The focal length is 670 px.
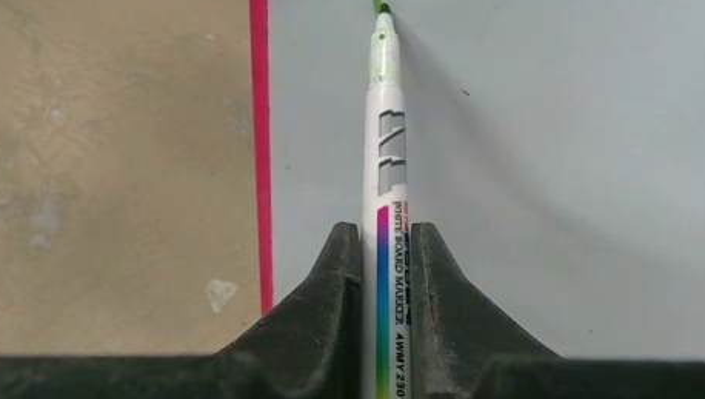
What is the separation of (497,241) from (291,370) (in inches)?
6.84

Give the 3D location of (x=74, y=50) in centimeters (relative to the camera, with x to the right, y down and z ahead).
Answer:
(-16.4, -8.9, 40.2)

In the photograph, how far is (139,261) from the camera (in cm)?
37.3

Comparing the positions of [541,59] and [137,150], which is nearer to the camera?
[541,59]

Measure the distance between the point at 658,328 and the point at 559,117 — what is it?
0.099m

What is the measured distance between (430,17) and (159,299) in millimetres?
242

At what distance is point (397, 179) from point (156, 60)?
0.931 feet

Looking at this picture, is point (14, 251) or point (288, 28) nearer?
point (288, 28)

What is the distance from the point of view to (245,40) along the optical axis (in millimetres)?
391

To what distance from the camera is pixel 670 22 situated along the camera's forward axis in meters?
0.170

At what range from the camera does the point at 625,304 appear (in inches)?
9.45

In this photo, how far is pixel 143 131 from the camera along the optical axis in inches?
15.24

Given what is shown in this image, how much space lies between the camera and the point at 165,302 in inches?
14.46

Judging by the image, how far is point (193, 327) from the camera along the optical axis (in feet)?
1.190

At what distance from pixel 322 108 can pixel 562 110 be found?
7.8cm

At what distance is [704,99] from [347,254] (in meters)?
0.121

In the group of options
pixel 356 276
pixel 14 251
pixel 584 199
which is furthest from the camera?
pixel 14 251

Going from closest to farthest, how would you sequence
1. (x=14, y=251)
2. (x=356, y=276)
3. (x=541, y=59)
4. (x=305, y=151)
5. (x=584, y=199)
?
(x=356, y=276), (x=541, y=59), (x=584, y=199), (x=305, y=151), (x=14, y=251)

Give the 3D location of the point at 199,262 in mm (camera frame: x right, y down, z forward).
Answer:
(-82, 34, 369)

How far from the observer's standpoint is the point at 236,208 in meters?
0.372

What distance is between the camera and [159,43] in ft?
1.300

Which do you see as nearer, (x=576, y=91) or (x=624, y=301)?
(x=576, y=91)

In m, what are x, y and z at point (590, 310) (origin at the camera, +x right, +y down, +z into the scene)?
(0.089, 0.041, 0.247)
